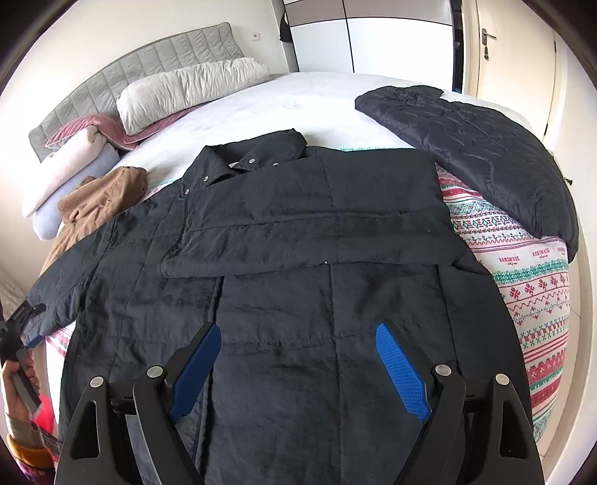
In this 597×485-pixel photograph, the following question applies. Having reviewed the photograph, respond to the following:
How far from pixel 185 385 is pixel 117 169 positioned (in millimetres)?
584

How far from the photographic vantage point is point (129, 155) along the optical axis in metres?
0.808

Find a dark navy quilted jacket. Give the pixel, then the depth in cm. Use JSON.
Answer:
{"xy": [328, 298], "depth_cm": 20.4}

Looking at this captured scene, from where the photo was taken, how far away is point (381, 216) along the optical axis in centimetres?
22.4

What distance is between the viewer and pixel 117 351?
0.671 feet

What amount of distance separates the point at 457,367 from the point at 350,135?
0.453m

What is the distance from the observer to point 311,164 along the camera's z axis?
0.293 metres

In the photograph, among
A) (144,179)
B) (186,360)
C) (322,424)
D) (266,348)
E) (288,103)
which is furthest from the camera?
(288,103)

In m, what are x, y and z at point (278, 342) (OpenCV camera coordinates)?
(-0.018, 0.073, 0.191)

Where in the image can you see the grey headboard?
(141, 63)

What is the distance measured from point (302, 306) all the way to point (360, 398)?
9.6 centimetres

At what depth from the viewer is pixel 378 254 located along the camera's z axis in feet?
0.680

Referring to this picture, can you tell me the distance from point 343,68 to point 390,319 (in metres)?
2.141

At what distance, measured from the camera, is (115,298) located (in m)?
0.251

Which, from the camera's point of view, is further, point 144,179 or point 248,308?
point 144,179

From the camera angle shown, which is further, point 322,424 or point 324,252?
point 324,252

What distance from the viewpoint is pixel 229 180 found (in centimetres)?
32.2

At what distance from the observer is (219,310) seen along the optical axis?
218 millimetres

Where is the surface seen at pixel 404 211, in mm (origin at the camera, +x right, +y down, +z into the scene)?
(113, -51, 223)
